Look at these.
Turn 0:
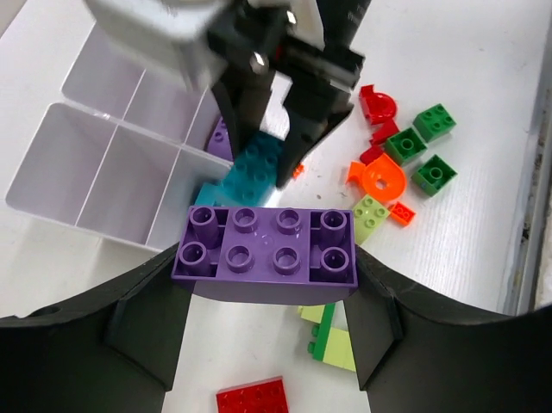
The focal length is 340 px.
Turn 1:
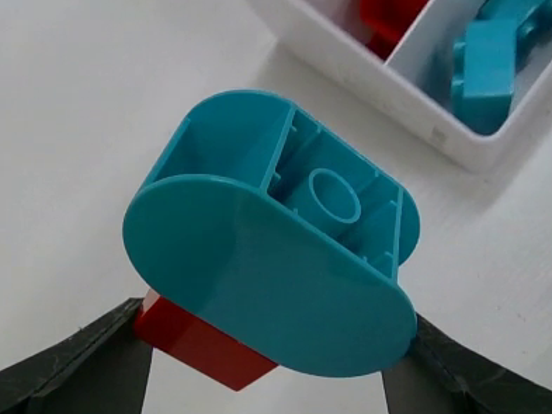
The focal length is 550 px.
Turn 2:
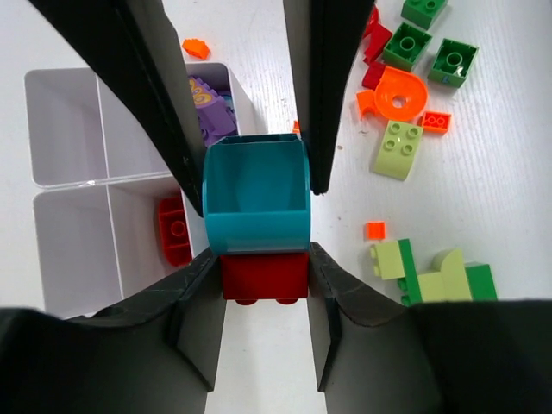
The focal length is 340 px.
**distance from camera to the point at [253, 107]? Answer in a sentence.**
Along the camera's viewing axis, the point at [253, 107] is 36.0 cm out.

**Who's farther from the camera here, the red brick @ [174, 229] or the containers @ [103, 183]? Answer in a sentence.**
Ranking the red brick @ [174, 229] and the containers @ [103, 183] by depth, the farther comes out as the red brick.

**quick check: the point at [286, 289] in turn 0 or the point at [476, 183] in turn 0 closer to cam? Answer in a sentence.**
Of the point at [476, 183] in turn 0 and the point at [286, 289] in turn 0, the one nearer the lens is the point at [286, 289] in turn 0.

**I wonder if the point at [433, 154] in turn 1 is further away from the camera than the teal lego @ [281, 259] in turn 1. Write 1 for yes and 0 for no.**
1

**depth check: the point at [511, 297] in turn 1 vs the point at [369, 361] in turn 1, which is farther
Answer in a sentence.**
Comparing the point at [369, 361] in turn 1 and the point at [511, 297] in turn 1, the more distant object is the point at [511, 297] in turn 1.

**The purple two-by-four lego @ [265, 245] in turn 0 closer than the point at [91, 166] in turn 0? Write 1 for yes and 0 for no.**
1

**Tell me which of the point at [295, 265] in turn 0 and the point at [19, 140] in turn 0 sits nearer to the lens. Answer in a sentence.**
For the point at [295, 265] in turn 0 versus the point at [19, 140] in turn 0, closer to the camera is the point at [295, 265] in turn 0.

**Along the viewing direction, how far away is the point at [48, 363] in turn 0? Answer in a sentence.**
The camera is separated from the point at [48, 363] in turn 0 by 5.6 cm.

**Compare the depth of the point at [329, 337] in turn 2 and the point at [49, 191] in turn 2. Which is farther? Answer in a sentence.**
Of the point at [329, 337] in turn 2 and the point at [49, 191] in turn 2, the one with the larger depth is the point at [49, 191] in turn 2.

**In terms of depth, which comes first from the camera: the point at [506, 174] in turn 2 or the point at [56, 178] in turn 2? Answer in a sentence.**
The nearer to the camera, of the point at [506, 174] in turn 2 and the point at [56, 178] in turn 2, is the point at [56, 178] in turn 2.

